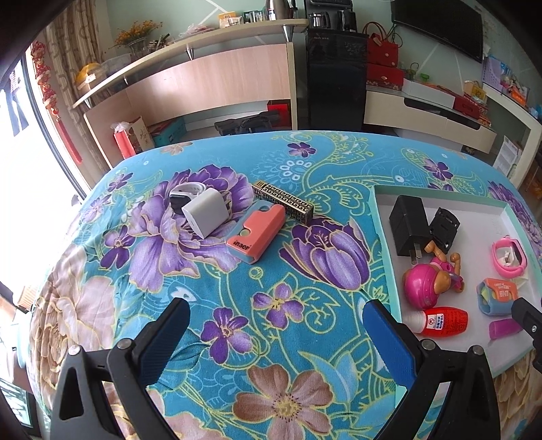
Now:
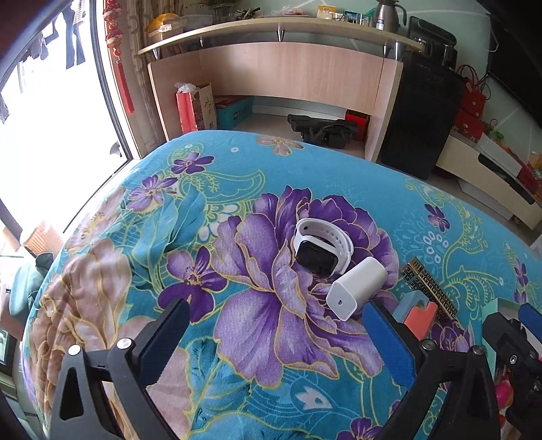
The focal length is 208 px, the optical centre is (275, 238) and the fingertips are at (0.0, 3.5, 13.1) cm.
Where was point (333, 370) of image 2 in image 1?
[195, 271]
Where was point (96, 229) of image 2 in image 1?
[65, 243]
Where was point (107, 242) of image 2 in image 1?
[72, 245]
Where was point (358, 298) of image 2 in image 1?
[194, 216]
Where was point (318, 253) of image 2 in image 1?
[178, 199]
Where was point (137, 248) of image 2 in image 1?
[88, 240]
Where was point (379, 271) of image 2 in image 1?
[211, 194]
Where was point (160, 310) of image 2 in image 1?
[101, 268]
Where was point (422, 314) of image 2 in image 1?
[263, 216]
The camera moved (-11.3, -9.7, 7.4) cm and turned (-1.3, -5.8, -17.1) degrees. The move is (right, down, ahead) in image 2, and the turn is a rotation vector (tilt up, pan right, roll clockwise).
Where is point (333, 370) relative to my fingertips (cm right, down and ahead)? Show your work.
Same point in image 1: (195, 271)
Lens distortion: too large to triangulate
Depth ≈ 13.6 cm
Right of the camera ≈ 4.6 cm
Down from the camera ≈ 10.4 cm
From the fingertips = (right, down, depth) - fingertips = (4.6, 10.4, 13.6) - (0.0, 3.5, 13.1) = (4.6, 6.9, 0.5) cm
Between the fingers? no
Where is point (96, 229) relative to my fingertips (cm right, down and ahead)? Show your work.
Same point in image 1: (65, 243)
Lens distortion: too large to triangulate
Depth ≈ 20.0 cm
Right of the camera ≈ -23.7 cm
Down from the camera ≈ -1.2 cm
From the fingertips = (right, down, depth) - fingertips = (-23.7, -1.2, 20.0) - (0.0, 3.5, 13.1) = (-23.7, -4.7, 6.9) cm
Between the fingers? no
